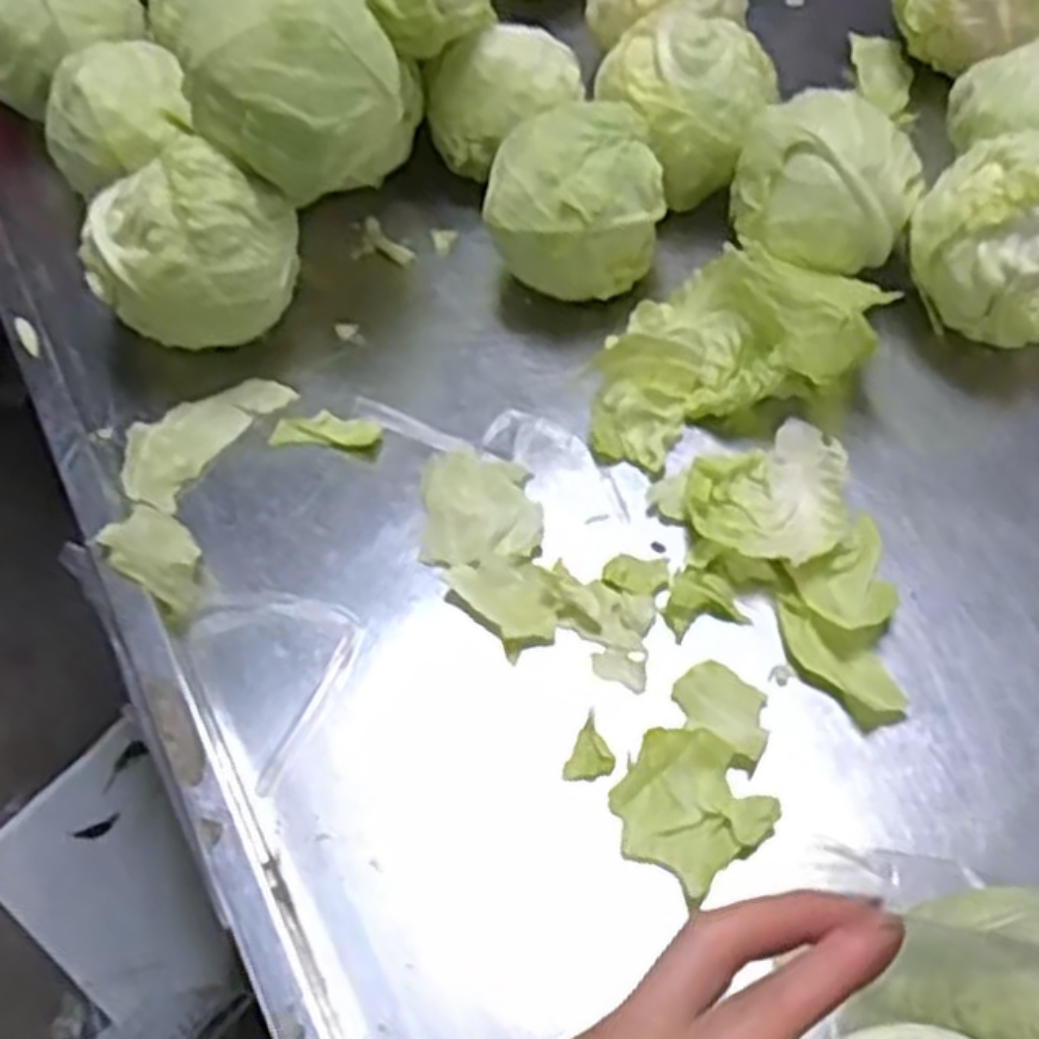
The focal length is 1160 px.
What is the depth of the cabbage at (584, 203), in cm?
71.3
